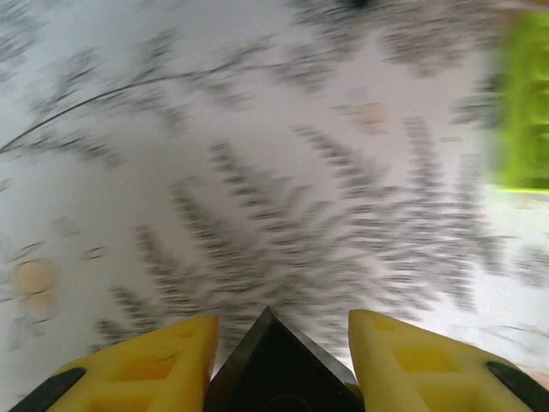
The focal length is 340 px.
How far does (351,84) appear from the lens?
0.120 m

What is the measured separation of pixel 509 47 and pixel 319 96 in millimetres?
75

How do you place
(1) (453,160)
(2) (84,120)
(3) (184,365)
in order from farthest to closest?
(1) (453,160), (2) (84,120), (3) (184,365)

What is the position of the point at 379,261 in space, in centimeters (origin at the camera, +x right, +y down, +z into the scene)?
(3.8, 2.0, 12.3)

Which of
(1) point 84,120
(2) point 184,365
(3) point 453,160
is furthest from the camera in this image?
(3) point 453,160

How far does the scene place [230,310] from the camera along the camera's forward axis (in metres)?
0.115

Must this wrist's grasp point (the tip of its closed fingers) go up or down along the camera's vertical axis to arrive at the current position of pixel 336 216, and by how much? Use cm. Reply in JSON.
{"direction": "up", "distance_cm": 3.1}

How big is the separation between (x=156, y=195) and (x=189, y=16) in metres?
0.061

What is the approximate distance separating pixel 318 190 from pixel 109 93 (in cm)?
7.6

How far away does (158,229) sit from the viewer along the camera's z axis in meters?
0.110

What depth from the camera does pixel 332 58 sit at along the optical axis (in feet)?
0.391

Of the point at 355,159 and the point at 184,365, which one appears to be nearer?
the point at 184,365

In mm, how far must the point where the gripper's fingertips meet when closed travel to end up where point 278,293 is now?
24

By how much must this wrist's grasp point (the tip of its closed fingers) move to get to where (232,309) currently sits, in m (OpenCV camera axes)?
(-0.017, 0.001, 0.021)

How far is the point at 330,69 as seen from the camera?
0.119 metres

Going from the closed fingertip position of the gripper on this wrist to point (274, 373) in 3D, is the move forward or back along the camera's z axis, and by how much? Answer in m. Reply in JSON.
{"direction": "back", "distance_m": 0.019}

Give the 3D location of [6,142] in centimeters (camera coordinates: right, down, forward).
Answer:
(-8.4, -2.0, 10.3)

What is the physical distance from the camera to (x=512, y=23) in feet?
0.417

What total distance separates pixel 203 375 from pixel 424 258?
9.1 centimetres

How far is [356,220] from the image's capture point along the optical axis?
4.79 inches

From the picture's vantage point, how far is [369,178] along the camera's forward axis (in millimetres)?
122

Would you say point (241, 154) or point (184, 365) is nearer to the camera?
point (184, 365)

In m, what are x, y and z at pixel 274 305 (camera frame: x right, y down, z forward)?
(-0.001, 0.035, 0.117)

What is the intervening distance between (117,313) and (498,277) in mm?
142

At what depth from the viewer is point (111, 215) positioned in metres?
0.108

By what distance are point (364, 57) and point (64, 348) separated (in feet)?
0.466
